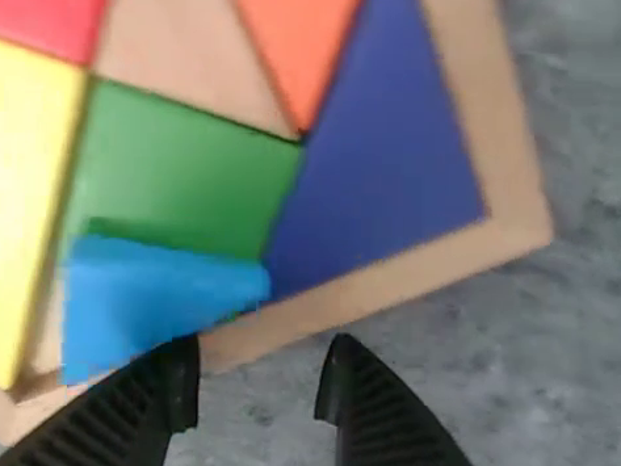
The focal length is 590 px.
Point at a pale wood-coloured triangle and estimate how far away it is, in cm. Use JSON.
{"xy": [170, 50], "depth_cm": 9.6}
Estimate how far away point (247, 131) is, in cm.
10.0
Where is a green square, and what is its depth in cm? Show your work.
Position in the image: (180, 173)
Edge pixels: (73, 166), (273, 220)
Apparent size = sqrt((273 - 73)^2 + (220 - 166)^2) = 207 px
Actual size ≈ 3.7 cm
Distance from the camera = focal length * actual size / apparent size = 590 * 3.7 / 207 = 10.5 cm
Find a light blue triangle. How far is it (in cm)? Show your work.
Position in the image: (147, 303)
Edge pixels: (65, 309), (232, 316)
Apparent size = sqrt((232 - 65)^2 + (316 - 309)^2) = 167 px
Actual size ≈ 3.2 cm
Distance from the camera = focal length * actual size / apparent size = 590 * 3.2 / 167 = 11.3 cm
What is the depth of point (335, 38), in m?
0.094
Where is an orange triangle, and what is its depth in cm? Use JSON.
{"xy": [299, 3], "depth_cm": 9.2}
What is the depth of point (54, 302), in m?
0.121
